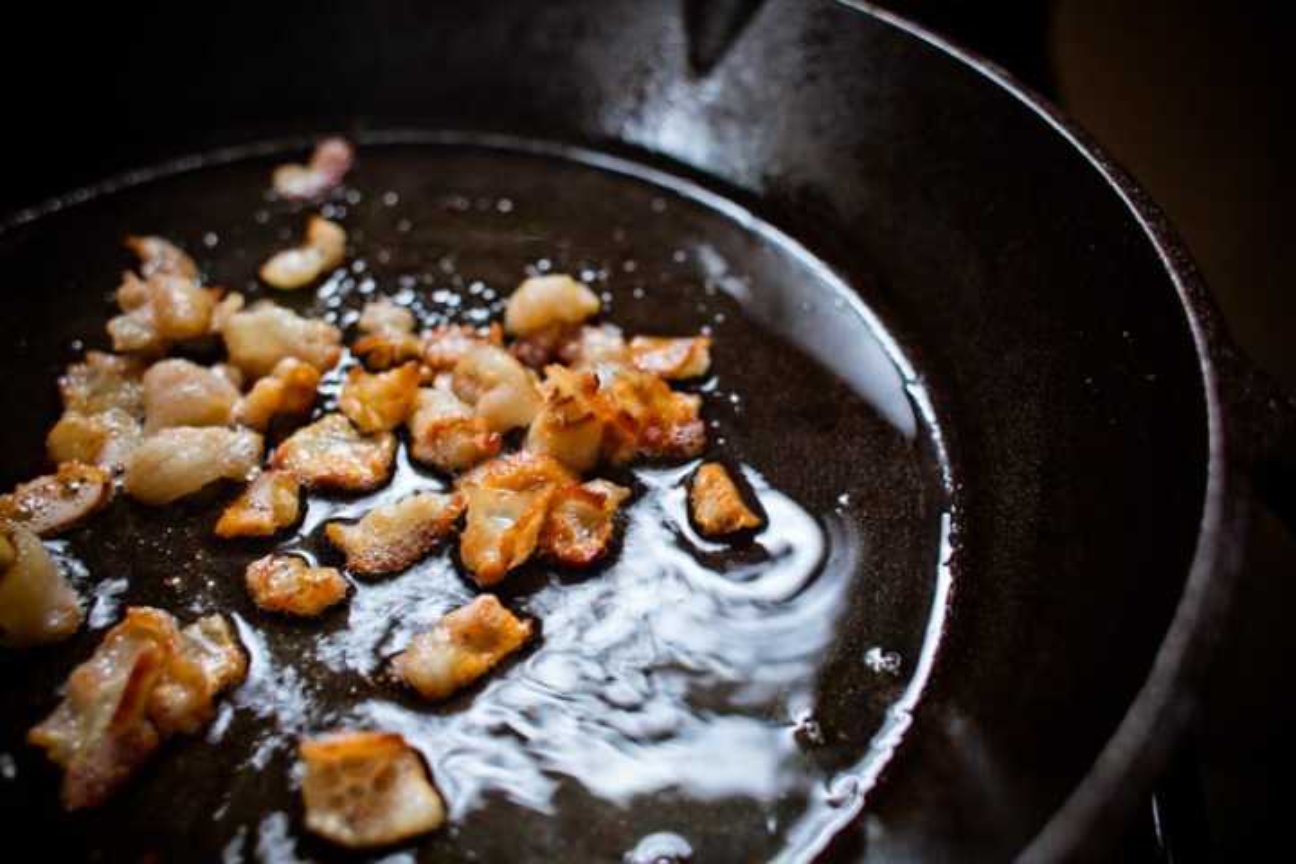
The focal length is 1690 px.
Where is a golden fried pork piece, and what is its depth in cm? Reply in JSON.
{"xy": [135, 699], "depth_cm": 28.3}
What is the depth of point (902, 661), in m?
0.310
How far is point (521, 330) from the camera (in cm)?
35.9
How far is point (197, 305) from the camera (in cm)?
35.5
